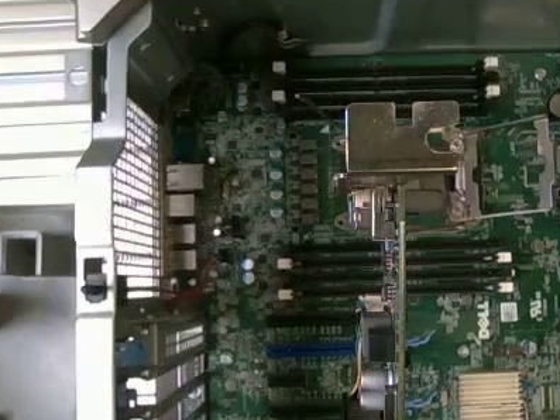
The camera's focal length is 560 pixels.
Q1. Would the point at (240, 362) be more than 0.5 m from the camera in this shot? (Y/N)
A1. N

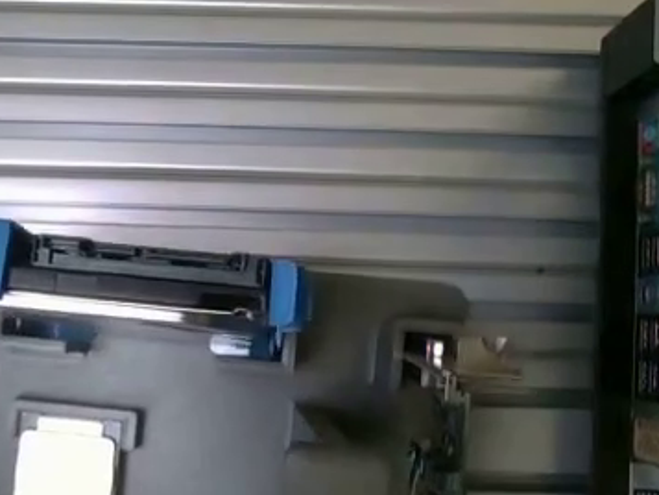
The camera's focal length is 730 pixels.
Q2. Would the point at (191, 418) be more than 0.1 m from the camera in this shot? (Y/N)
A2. Y

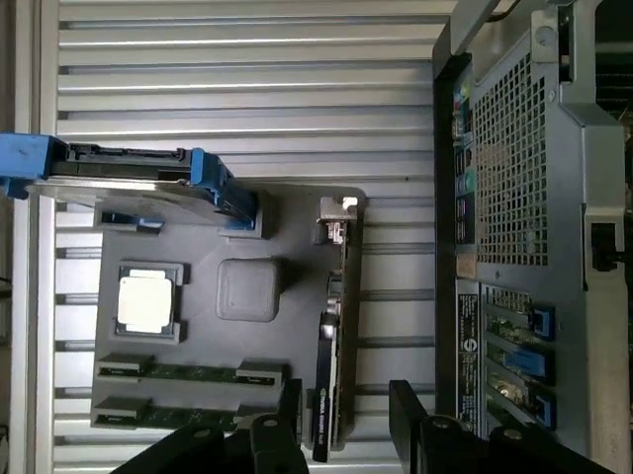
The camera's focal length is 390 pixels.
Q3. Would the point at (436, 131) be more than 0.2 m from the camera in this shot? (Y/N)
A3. Y

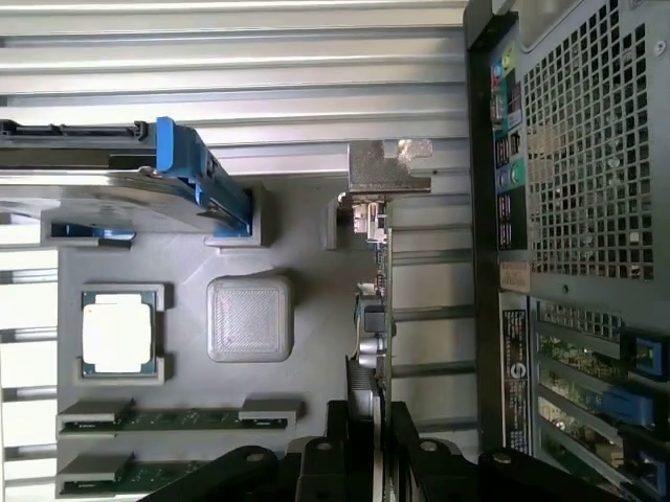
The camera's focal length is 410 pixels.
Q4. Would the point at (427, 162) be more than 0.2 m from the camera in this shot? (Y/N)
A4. Y

